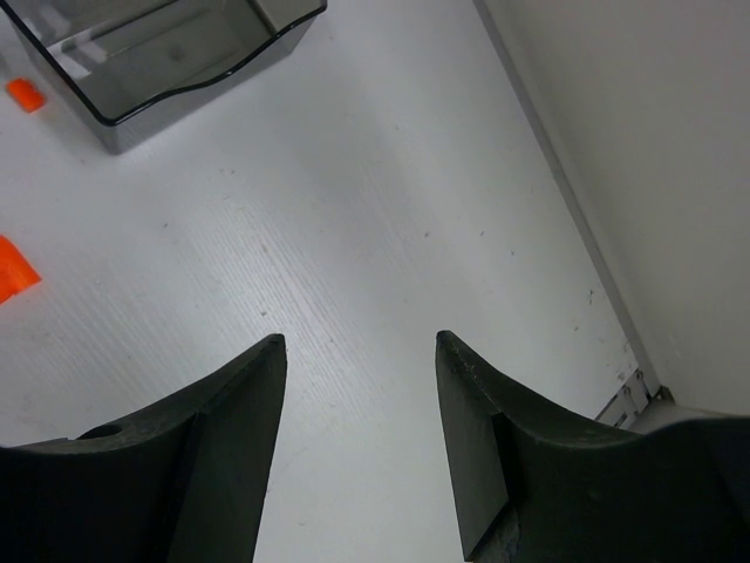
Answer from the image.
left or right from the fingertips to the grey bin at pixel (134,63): Left.
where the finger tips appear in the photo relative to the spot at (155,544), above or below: Above.
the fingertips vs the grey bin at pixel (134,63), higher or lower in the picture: Lower.
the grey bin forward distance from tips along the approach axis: 221mm.
